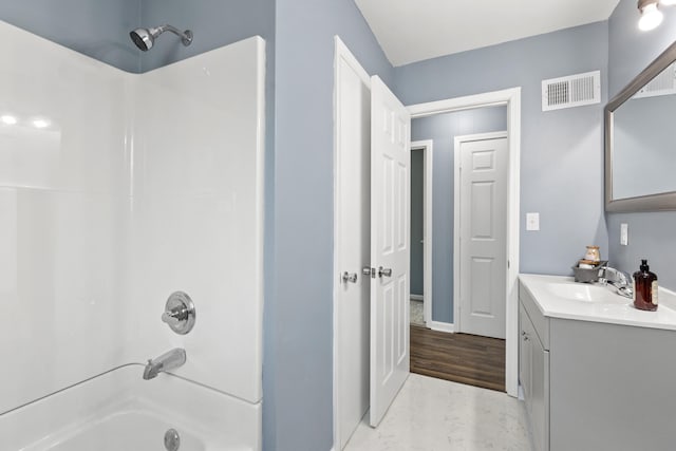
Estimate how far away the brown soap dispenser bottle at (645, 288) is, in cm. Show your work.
Endpoints: (644, 259), (645, 310)
True size ≈ 21.8 cm
Size in pixels = √((645 - 644)² + (310 - 259)²) = 51 px
Focal length ≈ 310 px
Depth = focal length · true size / size in pixels = 310 · 21.8 / 51 = 132.5 cm
